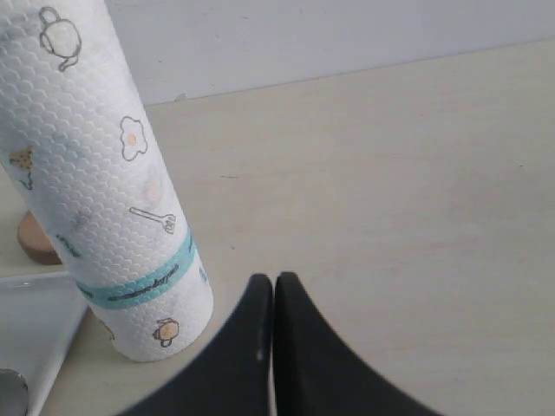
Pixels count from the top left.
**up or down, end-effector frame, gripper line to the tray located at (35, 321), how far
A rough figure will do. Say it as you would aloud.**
Down: sixteen centimetres

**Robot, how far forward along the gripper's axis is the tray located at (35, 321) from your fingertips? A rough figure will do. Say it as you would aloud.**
Twenty centimetres

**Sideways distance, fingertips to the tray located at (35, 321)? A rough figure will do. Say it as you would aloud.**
Left: twenty centimetres

